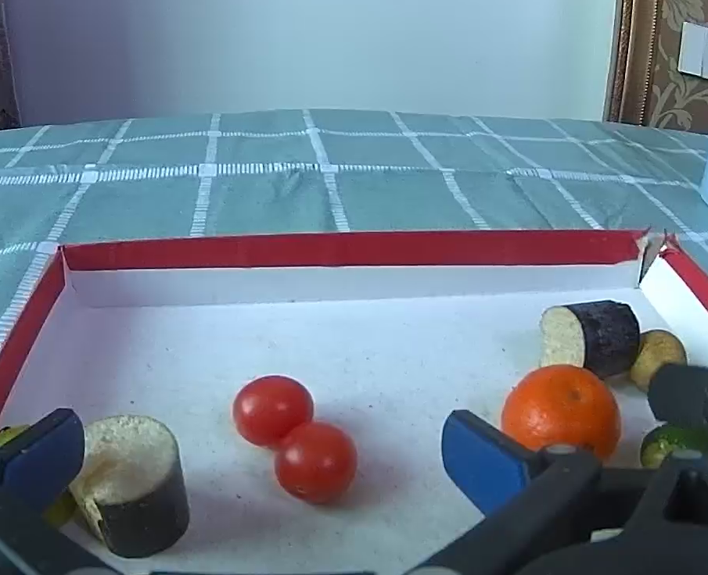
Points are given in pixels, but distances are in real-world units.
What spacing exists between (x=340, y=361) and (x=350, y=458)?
71mm

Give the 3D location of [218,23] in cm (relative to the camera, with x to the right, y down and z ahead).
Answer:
(-24.7, -50.8, 101.7)

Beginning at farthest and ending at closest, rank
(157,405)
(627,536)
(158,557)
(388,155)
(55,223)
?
1. (388,155)
2. (55,223)
3. (157,405)
4. (158,557)
5. (627,536)

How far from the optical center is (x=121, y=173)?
1.359ft

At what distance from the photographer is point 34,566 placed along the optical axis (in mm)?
58

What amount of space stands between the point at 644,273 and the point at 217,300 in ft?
0.789

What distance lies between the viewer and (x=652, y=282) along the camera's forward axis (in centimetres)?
30.6

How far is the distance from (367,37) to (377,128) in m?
0.560

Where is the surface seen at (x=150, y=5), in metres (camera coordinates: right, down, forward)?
(-0.385, -0.559, 1.002)

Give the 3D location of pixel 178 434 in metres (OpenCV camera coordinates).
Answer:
(-0.065, 0.056, 0.208)

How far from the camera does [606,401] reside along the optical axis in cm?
19.7

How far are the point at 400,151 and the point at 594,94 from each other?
71.0 cm

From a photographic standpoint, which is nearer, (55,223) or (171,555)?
(171,555)

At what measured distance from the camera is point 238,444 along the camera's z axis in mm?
207

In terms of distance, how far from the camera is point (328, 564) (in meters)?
0.169

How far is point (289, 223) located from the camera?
0.366 meters

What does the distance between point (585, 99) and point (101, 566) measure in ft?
3.732

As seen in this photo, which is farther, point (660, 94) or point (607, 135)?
point (660, 94)

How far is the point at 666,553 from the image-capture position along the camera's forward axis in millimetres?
63

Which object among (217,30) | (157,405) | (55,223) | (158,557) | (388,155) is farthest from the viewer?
(217,30)

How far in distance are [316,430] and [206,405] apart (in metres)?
0.059

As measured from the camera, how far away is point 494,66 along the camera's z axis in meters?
1.013

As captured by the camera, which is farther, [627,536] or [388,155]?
[388,155]
